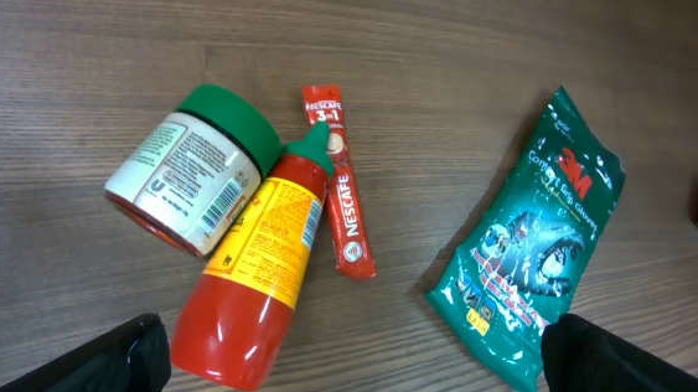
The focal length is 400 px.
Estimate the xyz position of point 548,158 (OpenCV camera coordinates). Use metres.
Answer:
(0.201, -0.038, 0.397)

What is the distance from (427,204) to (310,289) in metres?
0.125

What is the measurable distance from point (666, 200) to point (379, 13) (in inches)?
16.98

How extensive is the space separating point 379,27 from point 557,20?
255 mm

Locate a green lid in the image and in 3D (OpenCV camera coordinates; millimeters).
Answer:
[238, 123], at (-62, -41, 227)

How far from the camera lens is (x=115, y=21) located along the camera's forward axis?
10.81 inches

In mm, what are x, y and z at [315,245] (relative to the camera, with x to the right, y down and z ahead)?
(-25, 36, 300)

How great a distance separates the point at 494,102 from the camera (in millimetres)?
402

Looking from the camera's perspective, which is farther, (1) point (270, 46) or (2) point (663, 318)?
(2) point (663, 318)

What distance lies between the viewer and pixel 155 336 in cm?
9.3

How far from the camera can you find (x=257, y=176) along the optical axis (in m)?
0.241

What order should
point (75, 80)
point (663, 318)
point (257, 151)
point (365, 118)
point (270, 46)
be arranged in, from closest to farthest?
point (257, 151) < point (75, 80) < point (270, 46) < point (365, 118) < point (663, 318)

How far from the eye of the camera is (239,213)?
0.244m

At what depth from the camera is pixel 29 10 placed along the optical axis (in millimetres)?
256

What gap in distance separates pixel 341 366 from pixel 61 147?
0.762ft

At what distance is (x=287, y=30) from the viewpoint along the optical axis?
0.325m

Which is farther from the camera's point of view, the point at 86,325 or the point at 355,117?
the point at 355,117

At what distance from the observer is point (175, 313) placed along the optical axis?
255 millimetres
